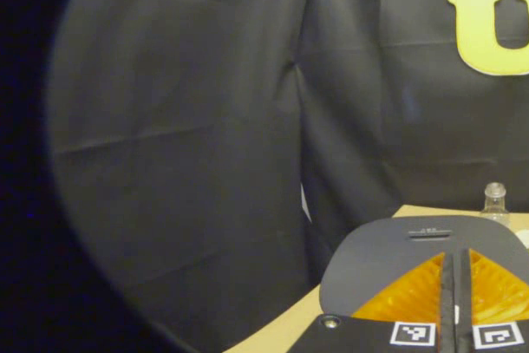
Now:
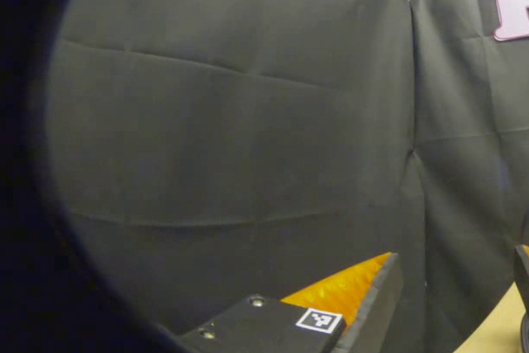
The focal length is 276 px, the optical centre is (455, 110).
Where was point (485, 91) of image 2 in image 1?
[373, 7]
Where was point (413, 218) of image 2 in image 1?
[290, 138]
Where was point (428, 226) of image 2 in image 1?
[308, 149]
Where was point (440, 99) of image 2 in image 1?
[329, 14]
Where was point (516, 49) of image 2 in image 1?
out of view
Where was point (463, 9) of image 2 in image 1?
out of view
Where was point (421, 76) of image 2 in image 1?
out of view
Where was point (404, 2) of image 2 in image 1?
out of view
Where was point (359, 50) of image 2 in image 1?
out of view
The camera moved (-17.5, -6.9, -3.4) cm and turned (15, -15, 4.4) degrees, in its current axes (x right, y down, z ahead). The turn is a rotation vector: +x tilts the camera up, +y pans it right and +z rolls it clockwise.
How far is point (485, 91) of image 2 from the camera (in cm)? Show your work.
Match in image 1: (373, 7)
Lens distortion: too large to triangulate
Depth by eye ≈ 105.7 cm
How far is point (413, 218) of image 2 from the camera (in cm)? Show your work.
Match in image 1: (290, 138)
Lens distortion: too large to triangulate
Depth by eye ≈ 93.4 cm
